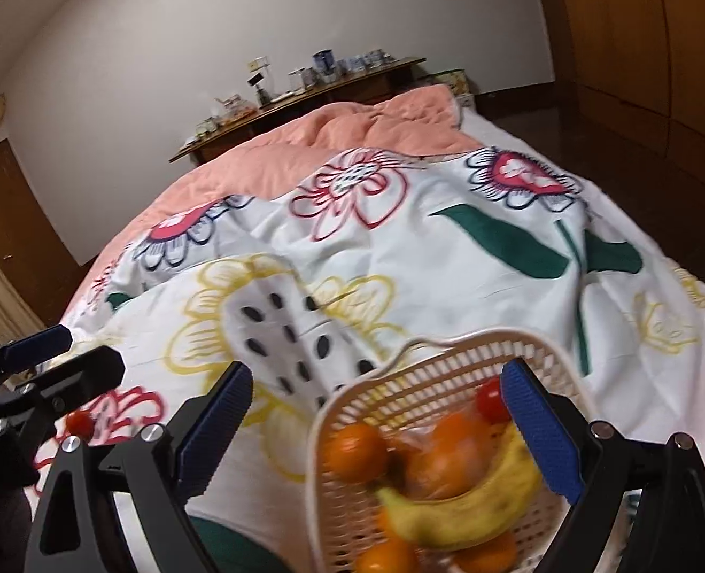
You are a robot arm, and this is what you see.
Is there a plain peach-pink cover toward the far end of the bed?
Yes, there is a peach-pink cover there.
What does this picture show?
A gripper is held over a bed with floral bedding, where a plastic basket holds a banana and some orange and red fruit.
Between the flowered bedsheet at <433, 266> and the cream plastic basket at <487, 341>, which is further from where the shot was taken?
the flowered bedsheet
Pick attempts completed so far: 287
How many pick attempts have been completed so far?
287 pick attempts
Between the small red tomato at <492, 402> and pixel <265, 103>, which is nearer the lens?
the small red tomato at <492, 402>
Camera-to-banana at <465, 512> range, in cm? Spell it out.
thirteen centimetres
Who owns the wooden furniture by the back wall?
The photo can't tell me that.
